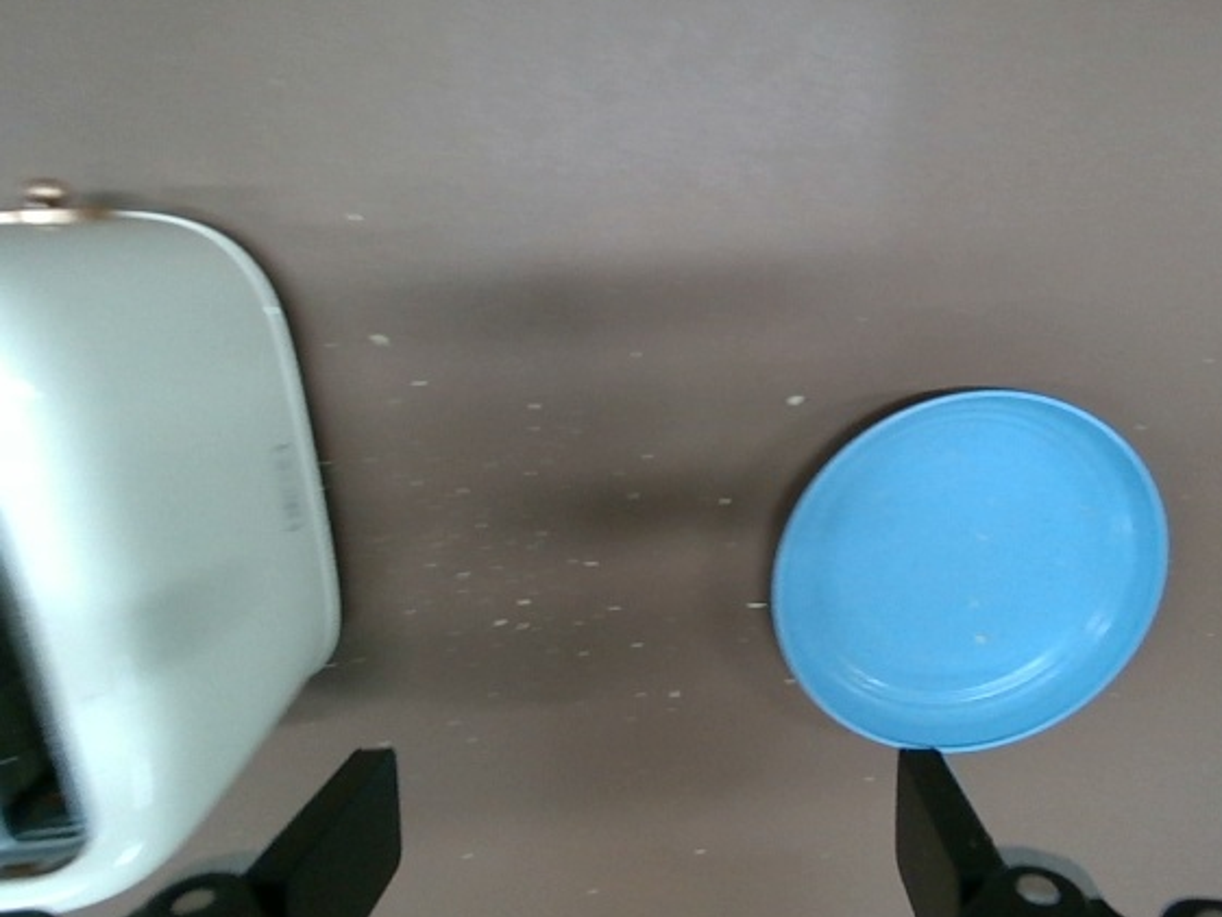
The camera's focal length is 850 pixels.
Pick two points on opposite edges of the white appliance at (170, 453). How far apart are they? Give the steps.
Real size ≈ 24.4 cm
Opposite edges: (170, 216), (170, 854)
Size in the image = 854 - 216 = 638 px
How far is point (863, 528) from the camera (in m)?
0.42
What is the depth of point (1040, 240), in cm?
39.3
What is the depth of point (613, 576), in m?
0.43
